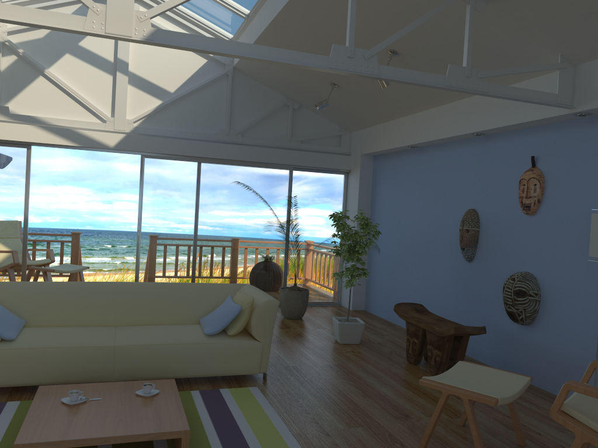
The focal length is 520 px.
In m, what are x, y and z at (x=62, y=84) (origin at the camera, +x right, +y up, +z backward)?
(-2.87, 1.70, -6.30)

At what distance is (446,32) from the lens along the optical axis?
13.6 feet

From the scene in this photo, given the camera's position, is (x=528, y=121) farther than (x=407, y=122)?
No

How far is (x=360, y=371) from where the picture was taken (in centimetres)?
448

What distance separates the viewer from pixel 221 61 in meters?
6.91

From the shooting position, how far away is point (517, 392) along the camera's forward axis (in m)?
2.94

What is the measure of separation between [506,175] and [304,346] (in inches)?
99.9

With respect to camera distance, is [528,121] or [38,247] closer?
[528,121]

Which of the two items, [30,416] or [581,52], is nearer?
[30,416]

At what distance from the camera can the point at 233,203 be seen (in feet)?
23.2

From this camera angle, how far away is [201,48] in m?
2.95

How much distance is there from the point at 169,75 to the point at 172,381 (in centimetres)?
461

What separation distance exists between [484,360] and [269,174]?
374 cm

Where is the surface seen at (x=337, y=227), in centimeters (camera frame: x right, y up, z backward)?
(39, -4, -533)

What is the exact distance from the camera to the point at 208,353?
3867mm

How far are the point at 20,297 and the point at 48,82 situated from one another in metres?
3.32

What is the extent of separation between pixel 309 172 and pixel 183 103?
1985mm

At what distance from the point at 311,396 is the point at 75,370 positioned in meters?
1.67

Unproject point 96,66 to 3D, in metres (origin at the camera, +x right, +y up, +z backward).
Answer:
(-2.54, 1.97, -6.47)

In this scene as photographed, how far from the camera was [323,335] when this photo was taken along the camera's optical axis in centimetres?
573

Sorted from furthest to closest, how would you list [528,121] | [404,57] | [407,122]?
[407,122]
[404,57]
[528,121]

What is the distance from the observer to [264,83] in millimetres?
7079

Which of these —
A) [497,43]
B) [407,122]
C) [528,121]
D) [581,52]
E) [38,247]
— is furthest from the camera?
[38,247]
